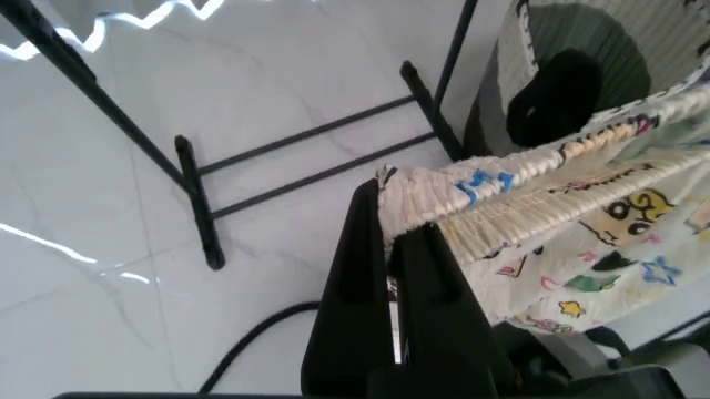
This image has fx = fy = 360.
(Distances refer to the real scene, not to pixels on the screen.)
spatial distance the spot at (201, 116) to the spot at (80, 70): 56.0 centimeters
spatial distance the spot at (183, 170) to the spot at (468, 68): 93.8 centimeters
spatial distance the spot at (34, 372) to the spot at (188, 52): 95.2 centimeters
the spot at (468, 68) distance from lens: 118.8 centimeters
